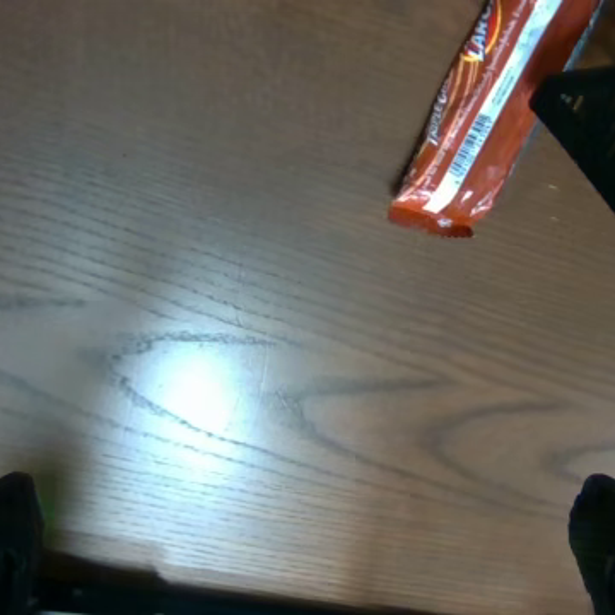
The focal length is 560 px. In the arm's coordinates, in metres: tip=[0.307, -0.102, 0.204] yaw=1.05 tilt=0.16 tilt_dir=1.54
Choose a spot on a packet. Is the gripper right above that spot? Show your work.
Packet: pixel (527, 35)
Spot straight below the gripper: (244, 221)
Error right in the image ~ 0.130 m
Error up in the image ~ 0.092 m
Image right, in the arm's axes = (cos(yaw), sin(yaw)) = (cos(1.05), sin(1.05)) = (0.498, 0.867)
Image up, in the arm's axes = (-sin(yaw), cos(yaw)) = (-0.867, 0.498)
Move = error right * image right + error up * image up = 0.130 * (0.498, 0.867) + 0.092 * (-0.867, 0.498) = (-0.015, 0.159) m
New position = tip + move = (0.307, -0.102) + (-0.015, 0.159) = (0.292, 0.057) m
Distance to move = sqrt((-0.015)**2 + 0.159**2) = 0.160 m
Lined up (within 0.02 m)? 0.160 >= 0.02, so no
